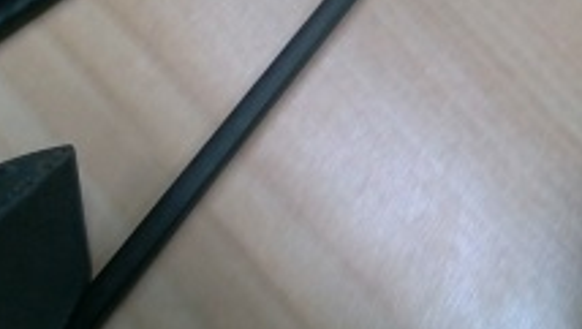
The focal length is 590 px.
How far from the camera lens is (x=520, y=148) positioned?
0.100m

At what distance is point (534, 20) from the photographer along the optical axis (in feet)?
0.351

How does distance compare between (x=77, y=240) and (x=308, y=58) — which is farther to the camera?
(x=308, y=58)

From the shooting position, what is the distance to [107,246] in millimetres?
98

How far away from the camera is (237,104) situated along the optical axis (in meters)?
0.104

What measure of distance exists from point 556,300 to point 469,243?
0.052ft

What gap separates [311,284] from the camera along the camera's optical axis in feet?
0.312

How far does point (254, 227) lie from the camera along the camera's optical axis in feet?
0.322

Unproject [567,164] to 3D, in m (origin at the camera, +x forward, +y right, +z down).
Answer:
(0.099, 0.047, 0.000)

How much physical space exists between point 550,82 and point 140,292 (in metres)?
0.079

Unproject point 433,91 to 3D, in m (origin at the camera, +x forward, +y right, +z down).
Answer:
(0.104, 0.025, -0.013)

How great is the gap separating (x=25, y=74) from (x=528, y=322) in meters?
0.096

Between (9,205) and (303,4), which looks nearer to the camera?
(9,205)

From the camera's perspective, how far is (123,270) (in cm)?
9.6

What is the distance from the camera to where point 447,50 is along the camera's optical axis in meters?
0.106

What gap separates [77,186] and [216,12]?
4.5 cm

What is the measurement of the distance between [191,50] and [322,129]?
0.028 meters

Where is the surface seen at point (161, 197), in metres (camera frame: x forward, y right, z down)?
(0.100, -0.021, 0.005)

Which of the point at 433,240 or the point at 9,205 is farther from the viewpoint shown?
the point at 433,240

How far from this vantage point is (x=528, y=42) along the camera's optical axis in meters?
0.106
